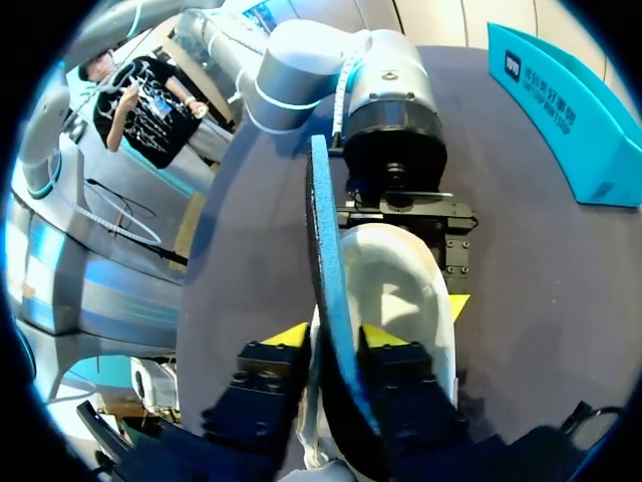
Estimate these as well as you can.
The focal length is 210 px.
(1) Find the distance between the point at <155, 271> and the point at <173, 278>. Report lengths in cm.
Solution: ~8.2 centimetres
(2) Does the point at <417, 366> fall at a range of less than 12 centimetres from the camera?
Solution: Yes
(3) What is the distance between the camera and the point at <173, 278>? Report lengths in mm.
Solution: The depth is 586 millimetres.
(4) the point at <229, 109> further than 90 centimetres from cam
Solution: Yes
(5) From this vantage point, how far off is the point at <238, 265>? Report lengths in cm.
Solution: 27.5 centimetres.
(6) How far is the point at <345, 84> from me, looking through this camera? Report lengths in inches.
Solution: About 7.2 inches.
